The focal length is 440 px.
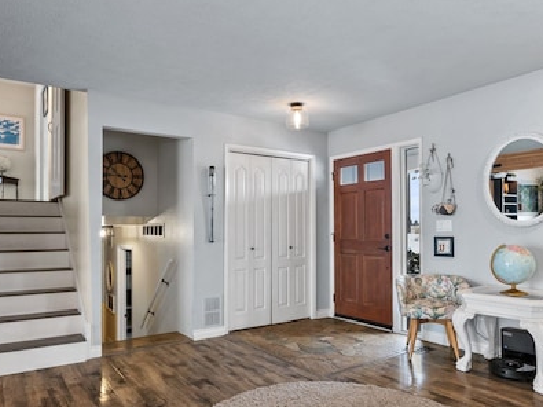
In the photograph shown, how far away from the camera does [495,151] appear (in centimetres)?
405

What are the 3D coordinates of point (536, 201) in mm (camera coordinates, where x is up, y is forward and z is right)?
(10, 3764, 2263)

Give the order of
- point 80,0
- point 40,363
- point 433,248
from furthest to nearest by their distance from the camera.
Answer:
point 433,248, point 40,363, point 80,0

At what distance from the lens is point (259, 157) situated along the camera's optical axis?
540cm

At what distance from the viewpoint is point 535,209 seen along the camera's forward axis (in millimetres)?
3765

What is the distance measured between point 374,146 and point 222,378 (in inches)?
127

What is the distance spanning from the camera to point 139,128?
4.55 metres

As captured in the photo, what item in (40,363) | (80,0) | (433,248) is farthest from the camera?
(433,248)

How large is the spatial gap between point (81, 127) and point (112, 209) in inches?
59.4

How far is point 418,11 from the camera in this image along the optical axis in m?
2.76

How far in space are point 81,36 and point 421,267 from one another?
12.4 feet

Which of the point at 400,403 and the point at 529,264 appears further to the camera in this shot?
the point at 529,264

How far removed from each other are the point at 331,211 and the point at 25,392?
13.1ft

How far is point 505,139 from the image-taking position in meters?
3.99

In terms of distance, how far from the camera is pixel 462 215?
14.2ft

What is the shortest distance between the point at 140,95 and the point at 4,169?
396cm

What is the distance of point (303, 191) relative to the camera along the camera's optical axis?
5770 millimetres

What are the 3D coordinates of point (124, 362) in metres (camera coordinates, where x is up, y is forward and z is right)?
(-1.45, 3.86, -1.34)

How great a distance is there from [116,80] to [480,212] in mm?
3574

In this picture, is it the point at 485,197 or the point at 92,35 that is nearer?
the point at 92,35

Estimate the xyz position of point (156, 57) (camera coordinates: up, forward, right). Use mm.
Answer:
(1120, 3431, -891)

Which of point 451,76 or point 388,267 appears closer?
point 451,76

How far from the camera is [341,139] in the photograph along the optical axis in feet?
18.9
